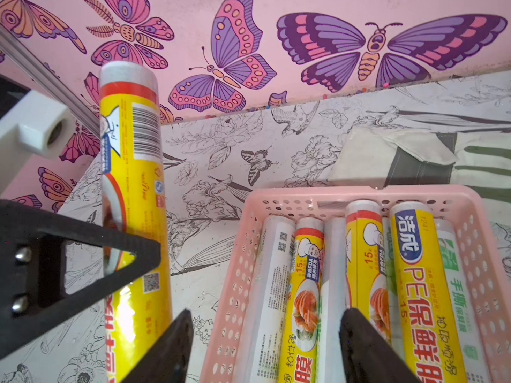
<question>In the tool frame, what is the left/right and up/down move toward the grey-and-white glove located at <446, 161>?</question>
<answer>right: 250 millimeters, down: 28 millimeters</answer>
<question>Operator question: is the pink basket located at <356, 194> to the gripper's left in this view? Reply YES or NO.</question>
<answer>NO</answer>
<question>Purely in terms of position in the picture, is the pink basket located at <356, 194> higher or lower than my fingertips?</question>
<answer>higher</answer>
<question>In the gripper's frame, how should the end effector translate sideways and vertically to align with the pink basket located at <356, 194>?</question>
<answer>right: 101 millimeters, down: 39 millimeters</answer>
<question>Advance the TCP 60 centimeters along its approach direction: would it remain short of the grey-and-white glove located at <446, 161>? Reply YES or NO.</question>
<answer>NO</answer>
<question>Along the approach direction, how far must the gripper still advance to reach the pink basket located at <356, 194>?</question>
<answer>181 millimeters</answer>
